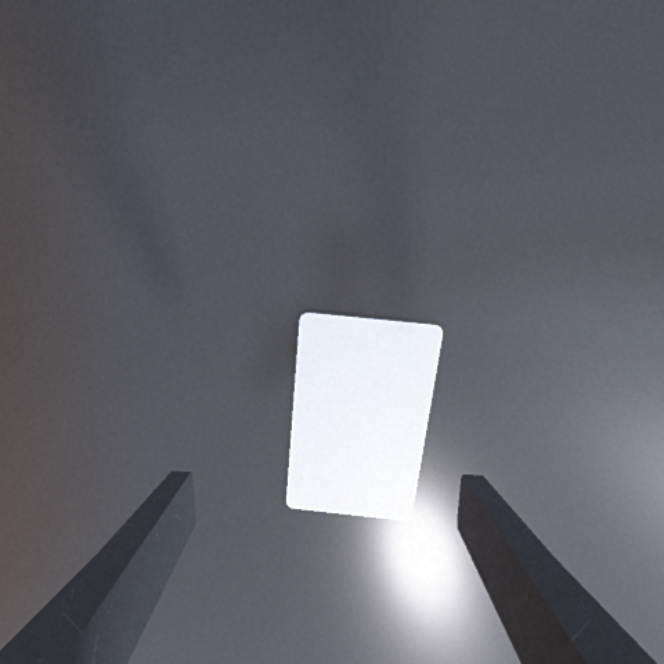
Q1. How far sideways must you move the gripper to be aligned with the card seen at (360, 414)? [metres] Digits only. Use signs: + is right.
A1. 0.013

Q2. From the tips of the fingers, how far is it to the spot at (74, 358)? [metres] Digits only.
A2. 0.116

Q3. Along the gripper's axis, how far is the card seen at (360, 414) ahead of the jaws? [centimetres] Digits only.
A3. 4.3

